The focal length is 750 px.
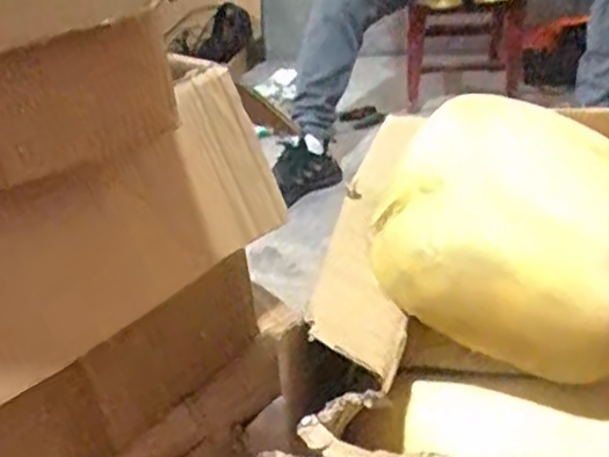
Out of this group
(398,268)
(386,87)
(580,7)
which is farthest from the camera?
(386,87)

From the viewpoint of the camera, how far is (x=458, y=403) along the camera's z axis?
708mm

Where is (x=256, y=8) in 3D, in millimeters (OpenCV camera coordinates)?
(-152, -701, 2393)

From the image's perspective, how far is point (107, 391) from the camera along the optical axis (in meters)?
0.661

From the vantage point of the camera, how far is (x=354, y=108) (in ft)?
6.614

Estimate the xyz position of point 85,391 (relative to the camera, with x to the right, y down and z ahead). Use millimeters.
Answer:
(-190, 141, 644)

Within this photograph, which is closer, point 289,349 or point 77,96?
point 77,96

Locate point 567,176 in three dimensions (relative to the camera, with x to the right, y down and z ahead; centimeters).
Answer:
(24.9, -4.9, 72.1)

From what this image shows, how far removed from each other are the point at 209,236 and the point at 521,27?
148.6cm

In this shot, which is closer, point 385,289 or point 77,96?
point 77,96

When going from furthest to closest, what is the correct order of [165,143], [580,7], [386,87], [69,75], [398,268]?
[386,87] → [580,7] → [398,268] → [165,143] → [69,75]

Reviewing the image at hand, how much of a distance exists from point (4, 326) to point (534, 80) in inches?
68.14

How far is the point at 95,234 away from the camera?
1.940 ft

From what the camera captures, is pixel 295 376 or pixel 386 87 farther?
pixel 386 87

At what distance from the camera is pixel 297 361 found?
0.627 metres

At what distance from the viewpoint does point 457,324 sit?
2.170 ft

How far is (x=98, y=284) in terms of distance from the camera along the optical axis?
608 mm

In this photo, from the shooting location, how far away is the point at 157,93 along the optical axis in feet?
1.810

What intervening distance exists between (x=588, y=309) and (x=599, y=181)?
0.146 m

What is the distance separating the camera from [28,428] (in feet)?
2.019

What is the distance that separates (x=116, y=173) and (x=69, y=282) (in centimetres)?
10.0

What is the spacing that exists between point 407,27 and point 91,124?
150.9 centimetres

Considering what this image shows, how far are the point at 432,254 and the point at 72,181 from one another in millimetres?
310
